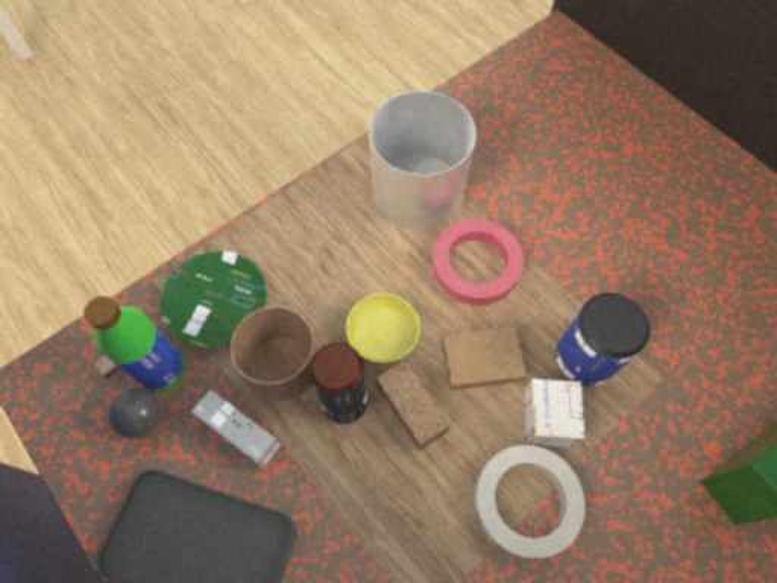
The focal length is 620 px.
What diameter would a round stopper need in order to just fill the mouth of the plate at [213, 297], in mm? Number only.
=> 129
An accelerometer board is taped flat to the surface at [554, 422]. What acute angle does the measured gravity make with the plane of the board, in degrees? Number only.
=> 90
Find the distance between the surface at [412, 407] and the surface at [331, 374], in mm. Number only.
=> 127
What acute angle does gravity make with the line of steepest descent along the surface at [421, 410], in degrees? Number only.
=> 90
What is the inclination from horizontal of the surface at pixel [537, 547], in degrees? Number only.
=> 0
